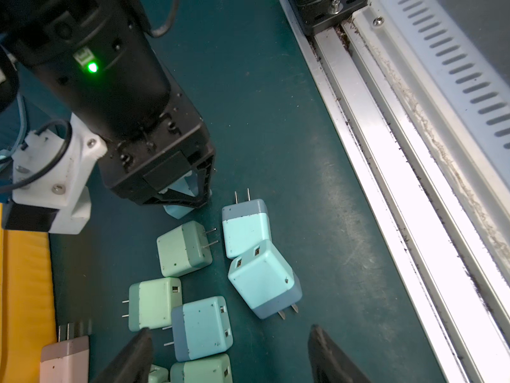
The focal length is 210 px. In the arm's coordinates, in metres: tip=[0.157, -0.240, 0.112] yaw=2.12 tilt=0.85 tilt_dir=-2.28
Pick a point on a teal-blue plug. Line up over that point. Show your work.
Teal-blue plug: pixel (202, 328)
Where the gripper would land: (263, 306)
Offset right in the picture ≈ -0.051 m
Offset up in the picture ≈ -0.017 m
Picture right, in the arm's axes = (cos(yaw), sin(yaw)) = (cos(2.12), sin(2.12)) = (-0.522, 0.853)
Picture up, in the arm's axes = (-sin(yaw), cos(yaw)) = (-0.853, -0.522)
Move = offset right · picture right + offset up · picture up = -0.051 · (-0.522, 0.853) + (-0.017) · (-0.853, -0.522) = (0.041, -0.035) m
Goal = tip + move = (0.157, -0.240) + (0.041, -0.035) = (0.198, -0.275) m
Length of the move = √(0.041² + (-0.035)²) = 0.054 m
Already lined up (within 0.02 m)? 0.054 ≥ 0.02, so no
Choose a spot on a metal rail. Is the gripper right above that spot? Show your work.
Metal rail: pixel (391, 186)
Where the gripper would land: (263, 306)
Offset right in the picture ≈ 0.110 m
Offset up in the picture ≈ 0.088 m
Picture right, in the arm's axes = (cos(yaw), sin(yaw)) = (cos(2.12), sin(2.12)) = (-0.522, 0.853)
Picture up, in the arm's axes = (-sin(yaw), cos(yaw)) = (-0.853, -0.522)
Move = offset right · picture right + offset up · picture up = 0.110 · (-0.522, 0.853) + 0.088 · (-0.853, -0.522) = (-0.132, 0.048) m
Goal = tip + move = (0.157, -0.240) + (-0.132, 0.048) = (0.025, -0.192) m
Length of the move = √((-0.132)² + 0.048²) = 0.140 m
Lined up (within 0.02 m)? 0.140 ≥ 0.02, so no
